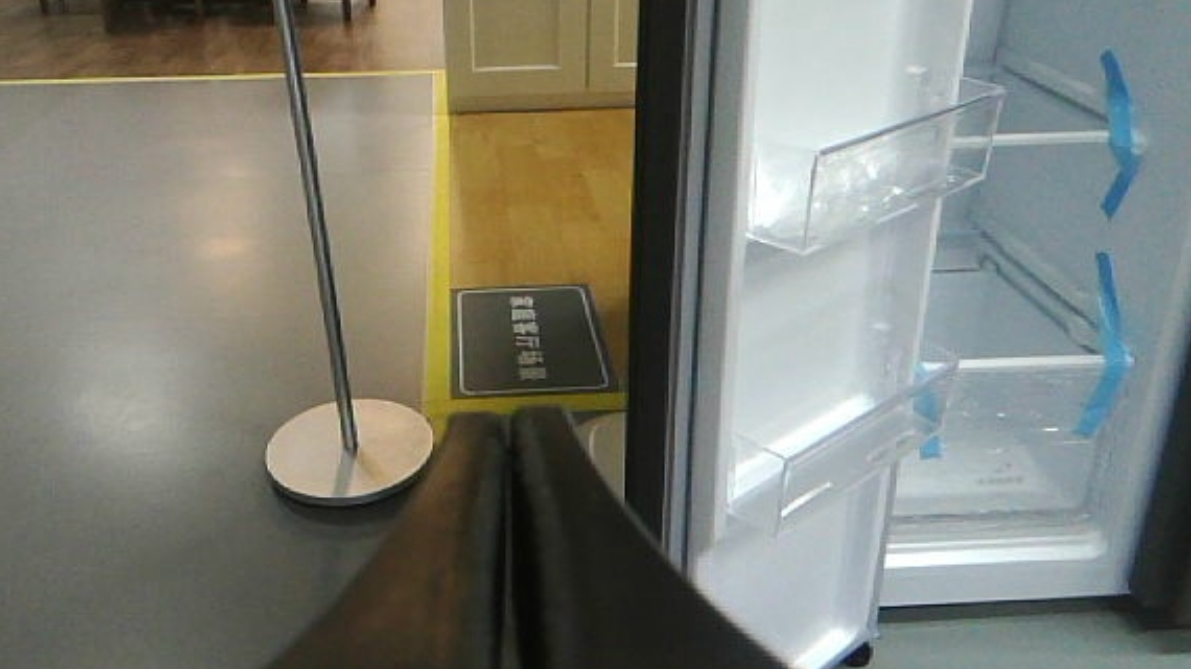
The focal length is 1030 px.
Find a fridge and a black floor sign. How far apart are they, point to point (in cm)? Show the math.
Fridge: at (916, 237), depth ~ 99.6 cm
Black floor sign: at (525, 341), depth ~ 202.5 cm
Offset in the image plane ~ 41.8 cm
Depth offset = 202.5 - 99.6 = 102.9 cm
Distance = sqrt(offset in the image plane**2 + depth offset**2) = sqrt(41.8**2 + 102.9**2) = 111.1 cm
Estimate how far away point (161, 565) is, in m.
1.463
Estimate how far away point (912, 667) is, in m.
1.253
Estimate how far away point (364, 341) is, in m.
2.048
